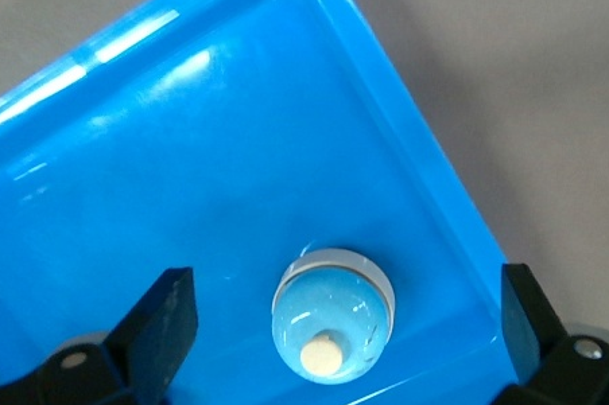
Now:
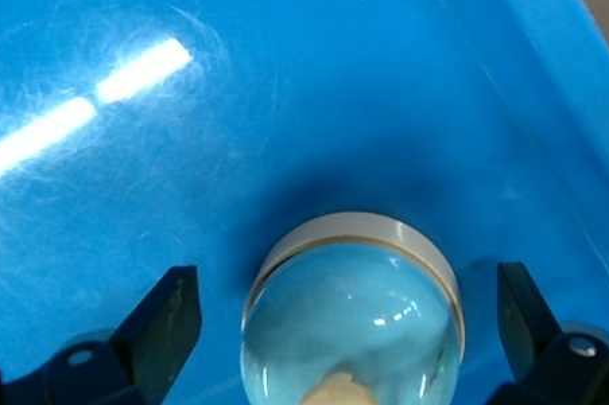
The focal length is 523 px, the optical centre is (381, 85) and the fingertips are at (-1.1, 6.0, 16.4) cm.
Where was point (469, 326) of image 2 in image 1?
[398, 315]
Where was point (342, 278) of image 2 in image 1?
[327, 287]
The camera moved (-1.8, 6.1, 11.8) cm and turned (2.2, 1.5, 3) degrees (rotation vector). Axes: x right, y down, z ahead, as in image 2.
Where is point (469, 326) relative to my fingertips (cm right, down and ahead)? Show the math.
Same point in image 1: (398, 315)
Lens distortion: small
With the camera's turn undone = (398, 315) rotated by (-2.2, -1.5, -3) degrees = (397, 338)
Disparity in x = 397 - 469 = -72 px
Pixels from centre = 397 - 381 = 16 px
Depth = (focal length * move right - pixels from centre * move ahead) / disparity = (523 * (-1.8) - 16 * 11.8) / (-72) = (-941.4 - 188.8) / (-72) = -1130.2 / (-72) = 15.7 cm
Right of the camera = (x - centre x) * depth / focal length = (469 - 381) * 15.7 / 523 = 2.6 cm
Down from the camera = (y - centre y) * depth / focal length = (326 - 85) * 15.7 / 523 = 7.2 cm
Offset = (right, down, depth) - fingertips = (2.6, 7.2, 15.7) - (-1.1, 6.0, 16.4) = (3.7, 1.2, -0.7) cm
Would closing now pinch that exact spot? maybe
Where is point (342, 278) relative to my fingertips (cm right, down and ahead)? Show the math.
Same point in image 1: (327, 287)
Lens distortion: small
With the camera's turn undone = (327, 287) rotated by (-2.2, -1.5, -3) degrees = (324, 314)
Disparity in y = 314 - 278 = 36 px
Pixels from centre = 314 - 85 = 229 px
Depth = (focal length * move down - pixels from centre * move ahead) / disparity = (523 * 6.1 - 229 * 11.8) / 36 = (3190.3 - 2702.2) / 36 = 488.1 / 36 = 13.6 cm
Right of the camera = (x - centre x) * depth / focal length = (342 - 381) * 13.6 / 523 = -1.0 cm
Down from the camera = (y - centre y) * depth / focal length = (278 - 85) * 13.6 / 523 = 5.0 cm
Offset = (right, down, depth) - fingertips = (-1.0, 5.0, 13.6) - (-1.1, 6.0, 16.4) = (0.1, -1.0, -2.8) cm
Would closing now pinch that exact spot? maybe
